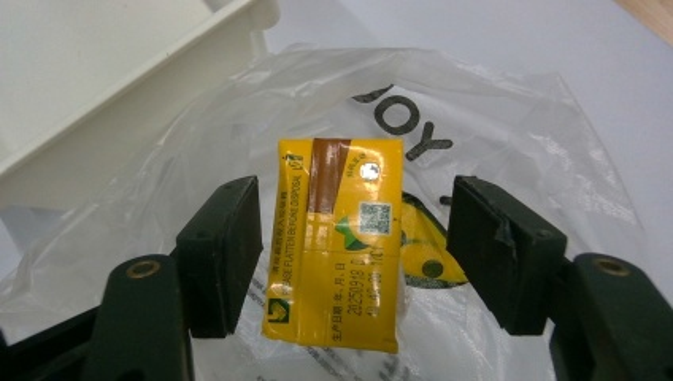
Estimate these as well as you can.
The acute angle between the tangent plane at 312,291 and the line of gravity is 84°.
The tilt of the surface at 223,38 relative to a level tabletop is 82°.
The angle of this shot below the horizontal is 77°.
